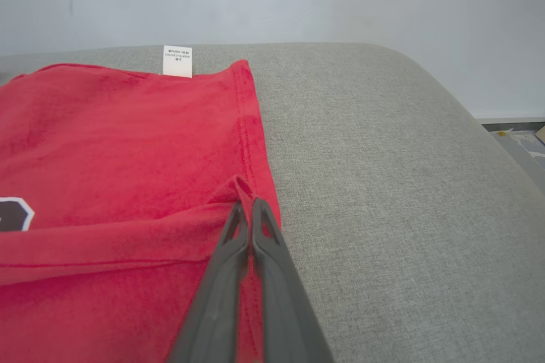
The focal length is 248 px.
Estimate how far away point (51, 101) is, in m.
0.181
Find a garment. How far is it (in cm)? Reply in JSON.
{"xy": [88, 140], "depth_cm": 17.5}
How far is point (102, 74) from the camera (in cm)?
20.6
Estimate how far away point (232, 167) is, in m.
0.171
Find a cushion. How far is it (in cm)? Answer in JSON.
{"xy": [390, 176], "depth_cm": 18.5}
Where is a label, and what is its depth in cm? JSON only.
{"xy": [178, 62], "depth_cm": 22.4}
